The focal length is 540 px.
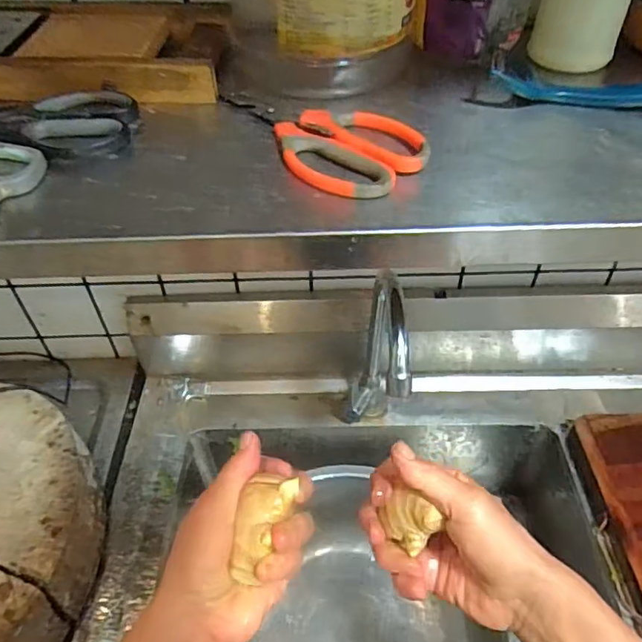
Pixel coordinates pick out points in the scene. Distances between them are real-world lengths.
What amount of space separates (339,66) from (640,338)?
0.601m

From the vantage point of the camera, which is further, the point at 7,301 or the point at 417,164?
the point at 7,301

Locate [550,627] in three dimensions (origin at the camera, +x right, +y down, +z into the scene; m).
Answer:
(0.128, 0.171, 0.302)

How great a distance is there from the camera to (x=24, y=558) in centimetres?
52.2

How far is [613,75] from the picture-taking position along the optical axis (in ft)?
1.417

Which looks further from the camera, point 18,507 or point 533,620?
point 18,507

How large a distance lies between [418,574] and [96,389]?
59.3cm

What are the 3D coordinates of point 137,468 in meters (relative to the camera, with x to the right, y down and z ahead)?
(-0.236, 0.189, 0.692)

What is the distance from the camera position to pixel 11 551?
0.528 meters

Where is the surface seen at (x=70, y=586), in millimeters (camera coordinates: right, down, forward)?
(-252, 267, 541)

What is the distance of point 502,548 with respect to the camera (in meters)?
0.304

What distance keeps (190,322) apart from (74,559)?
30.2 centimetres

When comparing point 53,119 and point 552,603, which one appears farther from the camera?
point 53,119

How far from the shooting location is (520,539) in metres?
0.306

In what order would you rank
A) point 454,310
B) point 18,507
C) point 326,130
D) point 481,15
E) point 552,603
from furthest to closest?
point 454,310
point 18,507
point 481,15
point 326,130
point 552,603

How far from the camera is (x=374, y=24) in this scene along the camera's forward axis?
1.200ft

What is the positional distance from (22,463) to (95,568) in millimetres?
141

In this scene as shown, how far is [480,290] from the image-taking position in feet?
2.385

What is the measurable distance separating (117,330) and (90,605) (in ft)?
1.190

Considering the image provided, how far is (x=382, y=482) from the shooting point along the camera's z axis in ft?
1.149

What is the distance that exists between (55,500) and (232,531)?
337 mm

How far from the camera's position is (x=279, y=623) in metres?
0.706

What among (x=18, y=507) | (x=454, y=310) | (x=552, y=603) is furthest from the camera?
(x=454, y=310)
